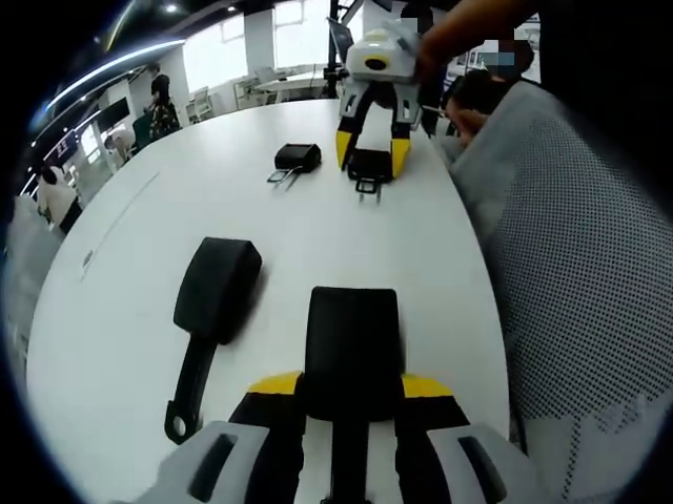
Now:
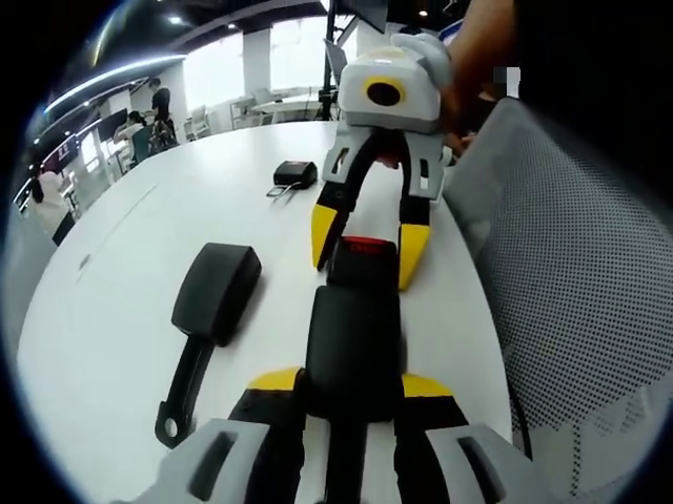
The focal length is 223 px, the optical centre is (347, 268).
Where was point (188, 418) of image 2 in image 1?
[195, 416]
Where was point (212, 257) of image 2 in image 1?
[211, 253]
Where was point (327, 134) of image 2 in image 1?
[331, 113]
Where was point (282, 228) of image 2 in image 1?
[283, 215]
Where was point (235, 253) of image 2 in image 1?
[233, 248]
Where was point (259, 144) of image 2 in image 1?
[261, 125]
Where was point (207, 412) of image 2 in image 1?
[214, 408]
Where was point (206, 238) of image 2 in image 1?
[206, 232]
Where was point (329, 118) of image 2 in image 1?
[335, 95]
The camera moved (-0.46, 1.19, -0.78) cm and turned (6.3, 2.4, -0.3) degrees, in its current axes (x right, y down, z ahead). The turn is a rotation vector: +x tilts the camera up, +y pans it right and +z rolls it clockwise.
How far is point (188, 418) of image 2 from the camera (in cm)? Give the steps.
Match in image 1: (195, 416)
Lens distortion: too large to triangulate
Depth ≈ 8.9 cm
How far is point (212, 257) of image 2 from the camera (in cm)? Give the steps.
Match in image 1: (211, 253)
Lens distortion: too large to triangulate
Depth ≈ 14.2 cm
